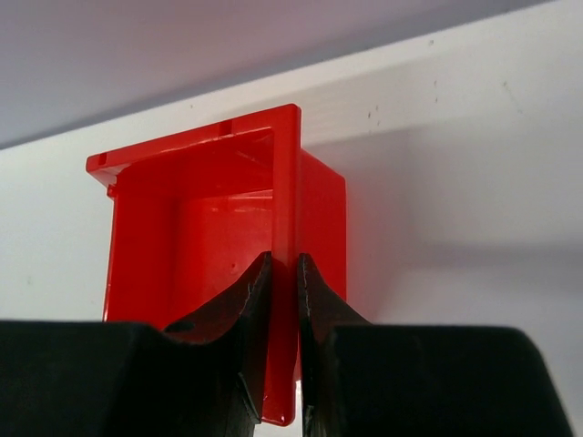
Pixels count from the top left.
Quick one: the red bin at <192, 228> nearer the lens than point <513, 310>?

No.

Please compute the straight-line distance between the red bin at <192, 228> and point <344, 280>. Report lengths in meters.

0.114 m.

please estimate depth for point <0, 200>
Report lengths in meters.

0.389 m.

